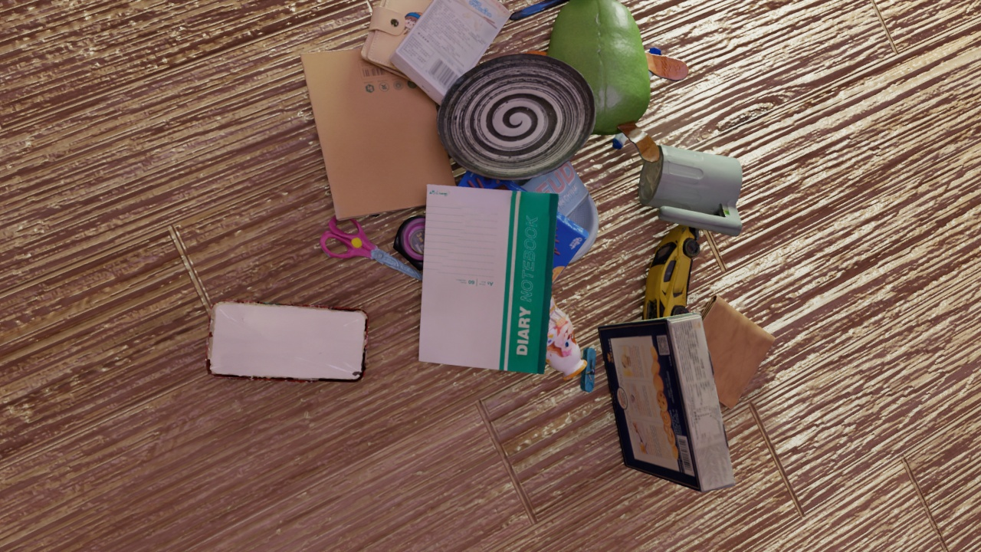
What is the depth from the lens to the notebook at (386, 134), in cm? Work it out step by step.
Opposite edges: (358, 48), (394, 210)
True span across the line of sight ≈ 19.6 cm
Span in pixels = √((394 − 358)² + (210 − 48)²) = 166 px
Focal length ≈ 700 px
Depth = focal length × true span ÷ span in pixels = 700 × 19.6 ÷ 166 = 82.7 cm
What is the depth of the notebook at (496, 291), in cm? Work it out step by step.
Opposite edges: (487, 189), (487, 369)
True span across the line of sight ≈ 20.5 cm
Span in pixels = 369 − 189 = 180 px
Depth = focal length × true span ÷ span in pixels = 700 × 20.5 ÷ 180 = 79.7 cm
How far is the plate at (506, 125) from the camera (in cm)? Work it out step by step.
Opposite edges: (436, 117), (595, 117)
True span across the line of sight ≈ 17.9 cm
Span in pixels = 595 − 436 = 159 px
Depth = focal length × true span ÷ span in pixels = 700 × 17.9 ÷ 159 = 78.8 cm
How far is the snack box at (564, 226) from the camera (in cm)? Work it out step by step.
Opposite edges: (465, 172), (562, 270)
True span across the line of sight ≈ 15.9 cm
Span in pixels = √((562 − 465)² + (270 − 172)²) = 138 px
Depth = focal length × true span ÷ span in pixels = 700 × 15.9 ÷ 138 = 80.7 cm
